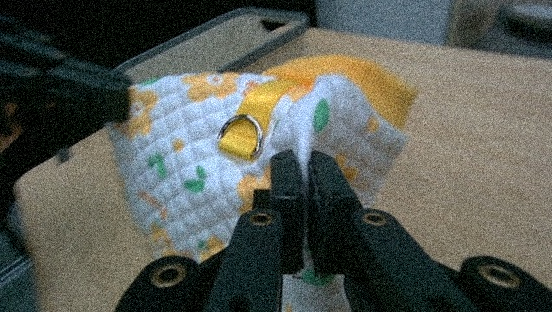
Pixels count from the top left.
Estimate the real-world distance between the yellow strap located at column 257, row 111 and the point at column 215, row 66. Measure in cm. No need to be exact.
46cm.
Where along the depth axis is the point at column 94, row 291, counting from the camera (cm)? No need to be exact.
26cm.
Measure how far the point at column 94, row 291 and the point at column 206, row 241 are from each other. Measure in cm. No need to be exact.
20cm.
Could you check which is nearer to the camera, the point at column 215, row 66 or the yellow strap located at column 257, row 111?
The yellow strap located at column 257, row 111.
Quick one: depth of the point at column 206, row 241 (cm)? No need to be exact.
14cm.
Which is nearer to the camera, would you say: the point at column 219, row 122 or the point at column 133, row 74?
The point at column 219, row 122.
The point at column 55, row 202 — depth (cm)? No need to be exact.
37cm.
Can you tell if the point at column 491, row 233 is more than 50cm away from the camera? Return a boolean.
False
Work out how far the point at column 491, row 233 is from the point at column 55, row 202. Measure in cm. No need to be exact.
48cm.
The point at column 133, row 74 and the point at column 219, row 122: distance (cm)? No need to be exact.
38cm.
